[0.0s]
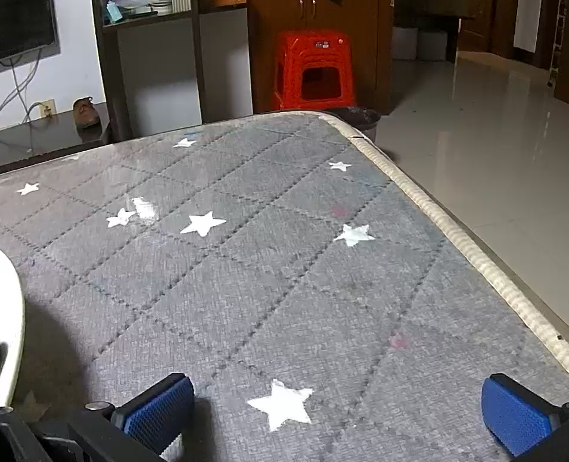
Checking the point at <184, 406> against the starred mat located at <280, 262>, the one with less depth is the point at <184, 406>.
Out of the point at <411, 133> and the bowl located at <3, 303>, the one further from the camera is the point at <411, 133>.
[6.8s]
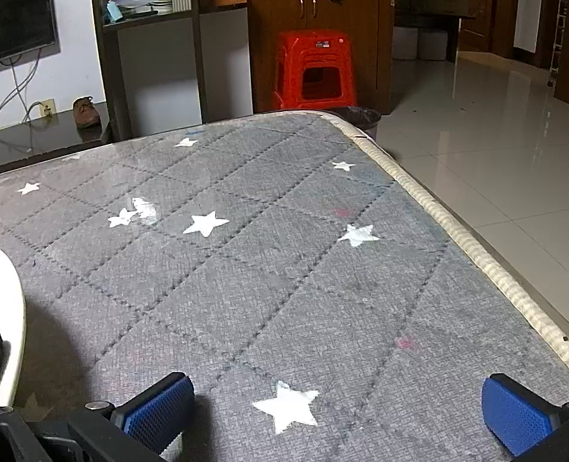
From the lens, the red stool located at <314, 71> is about 177 cm away.
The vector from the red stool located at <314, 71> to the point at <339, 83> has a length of 11 cm.
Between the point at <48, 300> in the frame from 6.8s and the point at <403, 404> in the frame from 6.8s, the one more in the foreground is the point at <403, 404> in the frame from 6.8s.
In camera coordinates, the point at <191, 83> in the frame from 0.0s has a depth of 188 cm.
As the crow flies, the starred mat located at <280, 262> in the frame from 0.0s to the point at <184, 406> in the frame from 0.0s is 10 cm.
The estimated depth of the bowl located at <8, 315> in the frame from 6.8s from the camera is 13 cm.
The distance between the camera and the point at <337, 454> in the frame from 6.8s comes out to 12 cm.
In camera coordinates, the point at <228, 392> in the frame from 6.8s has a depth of 15 cm.
